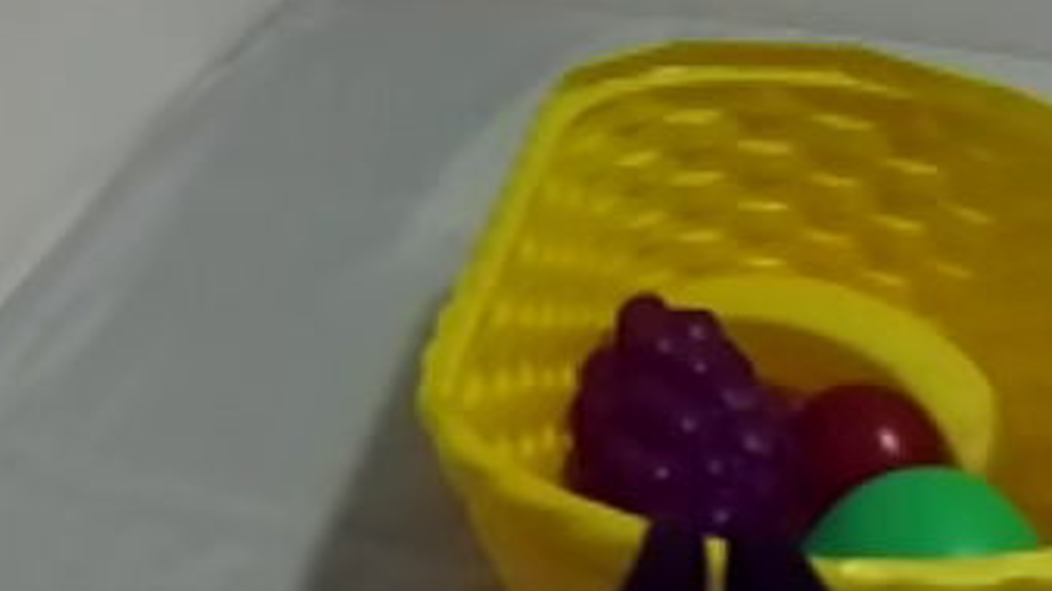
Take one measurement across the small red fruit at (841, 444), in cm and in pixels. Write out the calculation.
Actual span ≈ 4.4 cm
Endpoints: (793, 462), (925, 414)
Span in the image = √((925 − 793)² + (462 − 414)²) = 140 px
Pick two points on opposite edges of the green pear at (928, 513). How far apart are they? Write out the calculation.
Actual span ≈ 4.9 cm
Endpoints: (829, 513), (1016, 513)
Span in the image = 1016 − 829 = 187 px
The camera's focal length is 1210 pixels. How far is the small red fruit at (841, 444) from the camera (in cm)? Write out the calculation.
Distance = focal length × actual span ÷ span in the image = 1210 × 4.4 ÷ 140 = 38.0 cm
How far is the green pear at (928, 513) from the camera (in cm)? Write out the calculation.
Distance = focal length × actual span ÷ span in the image = 1210 × 4.9 ÷ 187 = 31.7 cm
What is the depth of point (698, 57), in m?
0.422
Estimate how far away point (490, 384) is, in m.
0.317
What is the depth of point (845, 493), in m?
0.339
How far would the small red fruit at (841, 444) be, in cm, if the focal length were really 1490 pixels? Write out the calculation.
Distance = focal length × actual span ÷ span in the image = 1490 × 4.4 ÷ 140 = 46.8 cm
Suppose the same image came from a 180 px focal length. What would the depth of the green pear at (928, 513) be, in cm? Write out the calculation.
Distance = focal length × actual span ÷ span in the image = 180 × 4.9 ÷ 187 = 4.7 cm
